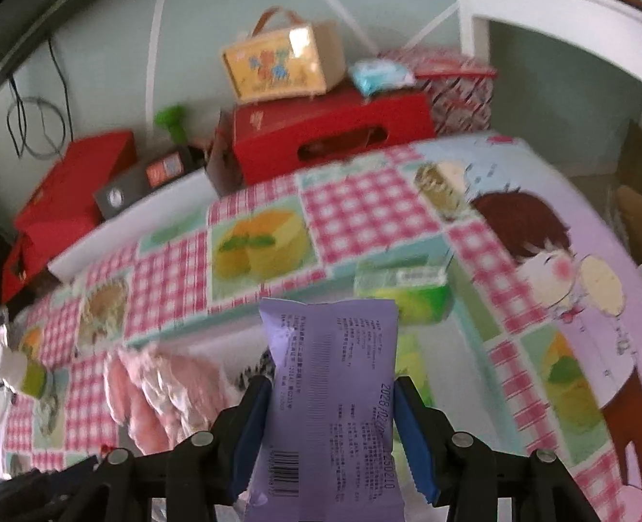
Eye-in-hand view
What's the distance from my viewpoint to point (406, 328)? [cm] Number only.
21.7
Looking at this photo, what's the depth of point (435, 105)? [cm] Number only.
49.1
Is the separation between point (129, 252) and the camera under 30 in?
Yes
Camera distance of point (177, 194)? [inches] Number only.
16.1
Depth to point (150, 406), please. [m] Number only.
0.189
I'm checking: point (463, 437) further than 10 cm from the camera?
No
